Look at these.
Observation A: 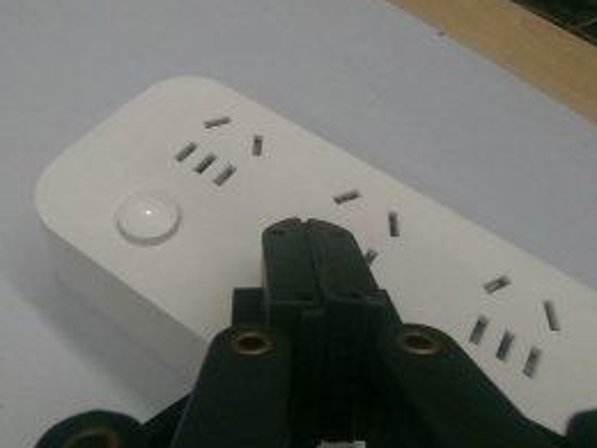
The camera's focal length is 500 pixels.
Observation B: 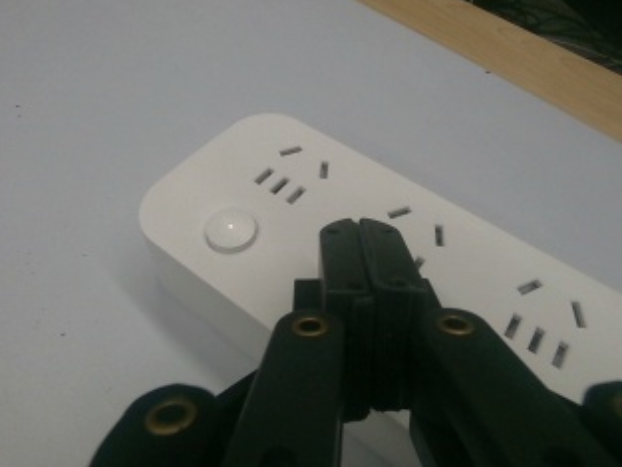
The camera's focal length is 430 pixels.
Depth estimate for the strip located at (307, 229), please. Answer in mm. 126 millimetres
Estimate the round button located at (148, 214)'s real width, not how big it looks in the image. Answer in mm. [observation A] 14 millimetres
